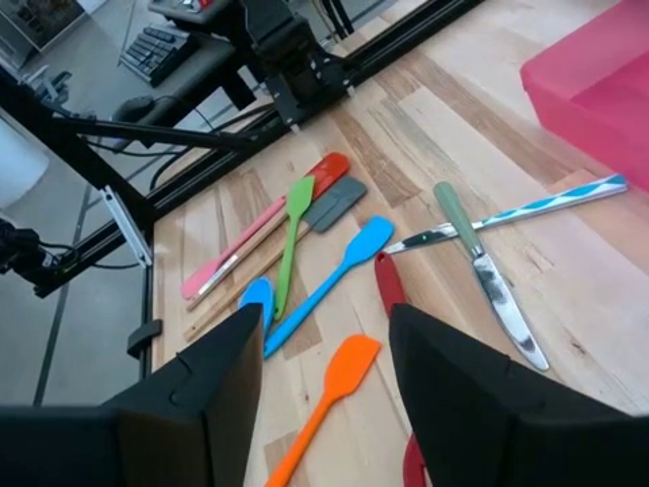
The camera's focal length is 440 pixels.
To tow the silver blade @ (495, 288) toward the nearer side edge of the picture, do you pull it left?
no
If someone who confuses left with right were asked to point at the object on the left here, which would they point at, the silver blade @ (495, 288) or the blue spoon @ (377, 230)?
the silver blade
